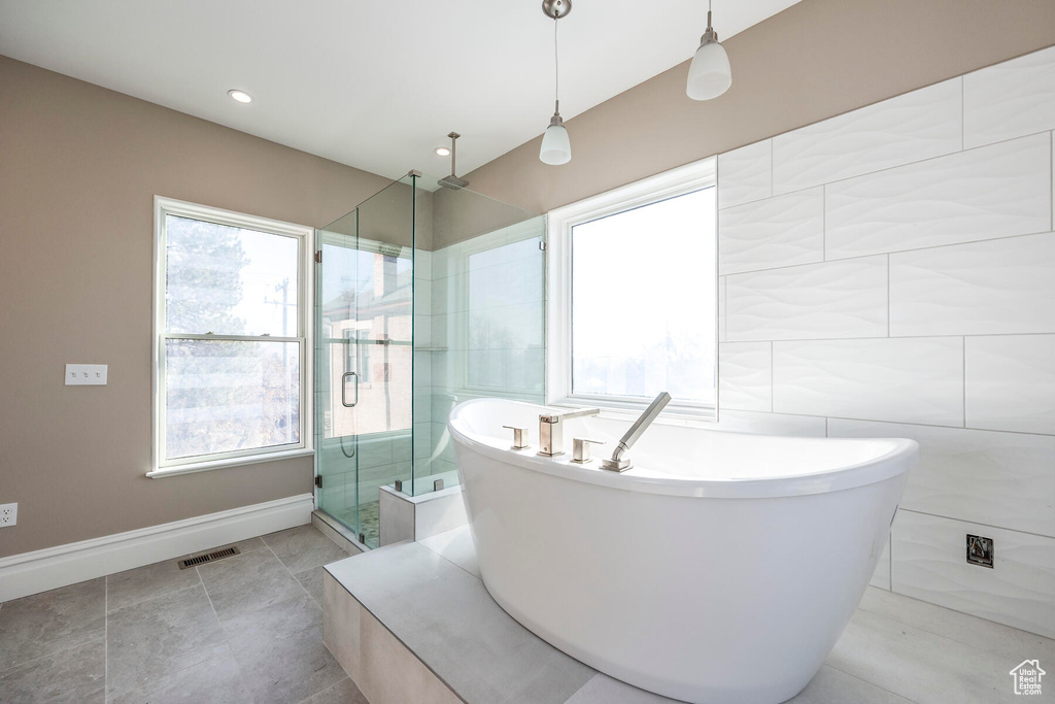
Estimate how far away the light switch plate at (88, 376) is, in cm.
223.2
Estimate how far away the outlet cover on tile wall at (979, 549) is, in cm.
139.3
